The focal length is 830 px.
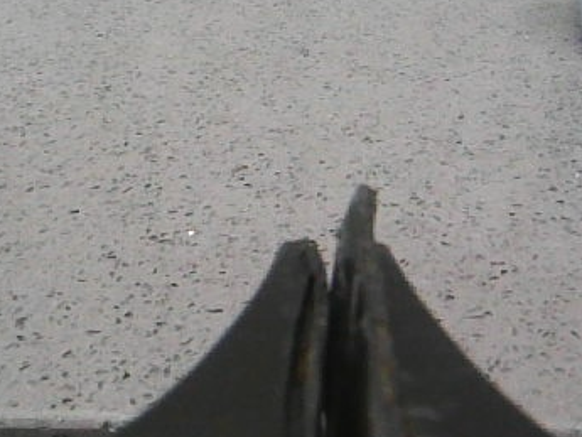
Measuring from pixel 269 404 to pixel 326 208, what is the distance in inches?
7.39

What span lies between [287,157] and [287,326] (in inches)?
7.81

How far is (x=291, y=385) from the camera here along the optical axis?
83 mm

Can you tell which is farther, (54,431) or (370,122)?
(370,122)

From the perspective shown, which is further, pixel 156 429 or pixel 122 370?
pixel 122 370

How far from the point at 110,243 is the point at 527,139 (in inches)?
5.98

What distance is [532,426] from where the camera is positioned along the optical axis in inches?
3.00

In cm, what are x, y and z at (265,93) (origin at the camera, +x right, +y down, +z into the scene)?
(-1.0, -5.0, 33.1)

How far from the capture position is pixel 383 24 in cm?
39.4

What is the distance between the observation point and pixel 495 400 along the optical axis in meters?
0.08

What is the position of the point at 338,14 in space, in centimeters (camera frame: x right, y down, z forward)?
(2.3, -10.2, 40.5)

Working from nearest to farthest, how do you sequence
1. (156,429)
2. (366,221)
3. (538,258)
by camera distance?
(156,429)
(366,221)
(538,258)

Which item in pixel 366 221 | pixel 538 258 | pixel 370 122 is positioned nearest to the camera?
pixel 366 221

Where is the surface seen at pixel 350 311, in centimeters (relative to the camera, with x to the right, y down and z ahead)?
(0.7, 1.1, 10.5)

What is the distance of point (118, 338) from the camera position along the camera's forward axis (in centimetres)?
21.8

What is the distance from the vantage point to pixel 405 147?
0.965 ft

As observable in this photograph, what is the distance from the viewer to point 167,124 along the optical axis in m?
0.31

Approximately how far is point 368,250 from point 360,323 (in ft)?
0.06

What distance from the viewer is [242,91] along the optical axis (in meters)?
0.33

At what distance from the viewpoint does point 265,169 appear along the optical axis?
284 mm

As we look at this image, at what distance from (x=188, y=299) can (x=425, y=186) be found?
9.0 centimetres

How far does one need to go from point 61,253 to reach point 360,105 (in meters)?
0.13

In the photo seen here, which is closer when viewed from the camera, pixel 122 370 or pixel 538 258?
pixel 122 370
